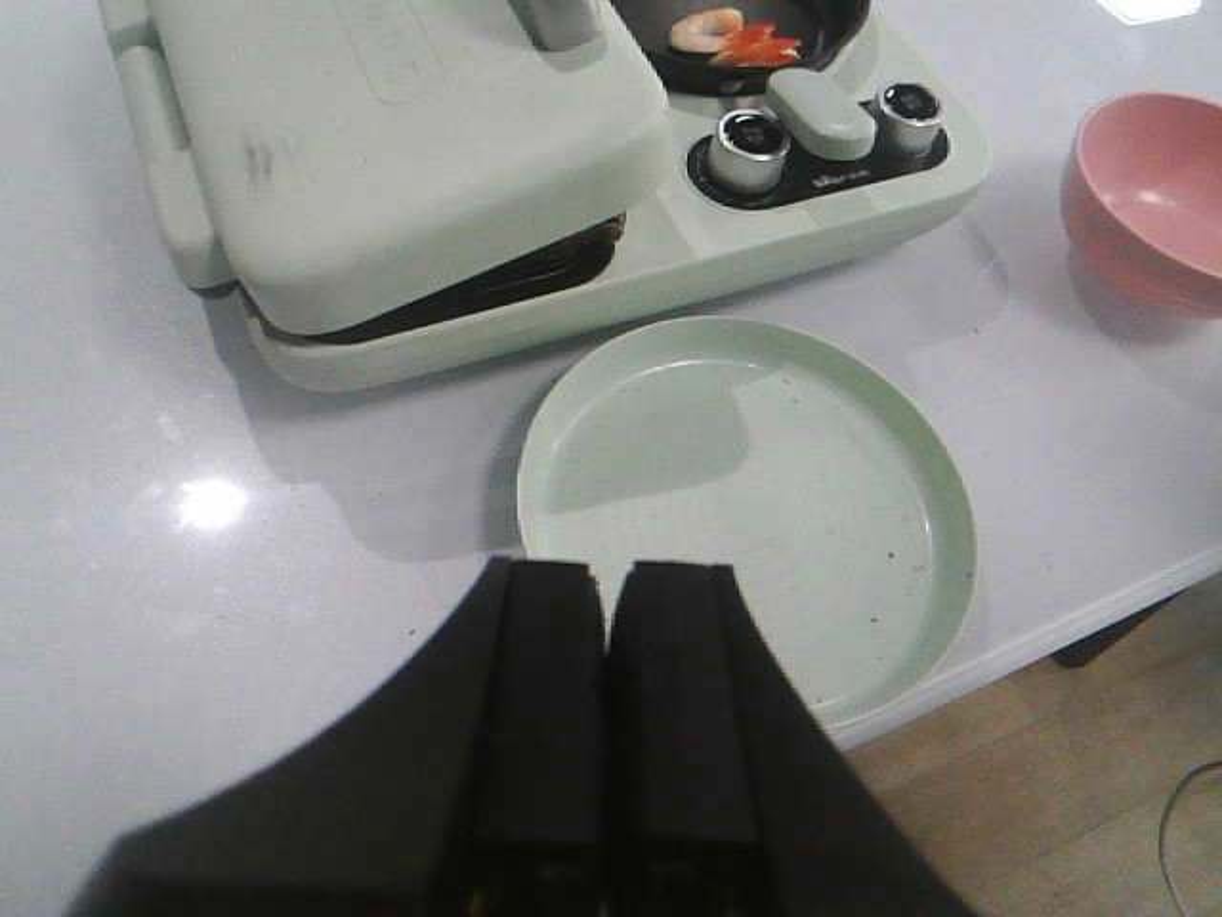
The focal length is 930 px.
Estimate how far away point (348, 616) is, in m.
0.35
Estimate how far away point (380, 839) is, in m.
0.07
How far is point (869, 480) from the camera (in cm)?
40.6
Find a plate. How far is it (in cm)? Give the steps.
Location: (707, 440)
Edge pixels: (553, 390), (966, 608)
Span in pixels = √((966 − 553)² + (608 − 390)²) = 467 px
Real span ≈ 18.6 cm
Depth = focal length × real span / span in pixels = 930 × 18.6 / 467 = 37.0 cm
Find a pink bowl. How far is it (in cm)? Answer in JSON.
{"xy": [1142, 170], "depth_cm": 50.8}
